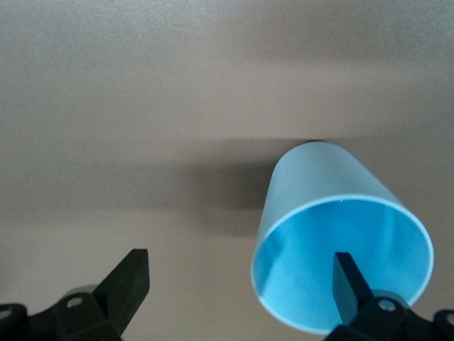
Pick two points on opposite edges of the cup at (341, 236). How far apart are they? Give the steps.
Physical size ≈ 7.4 cm
Endpoints: (268, 311), (387, 190)
Size in pixels = sqrt((387 - 268)^2 + (311 - 190)^2) = 170 px
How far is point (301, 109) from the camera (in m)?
0.189
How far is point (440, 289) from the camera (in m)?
0.244
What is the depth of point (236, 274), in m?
0.242
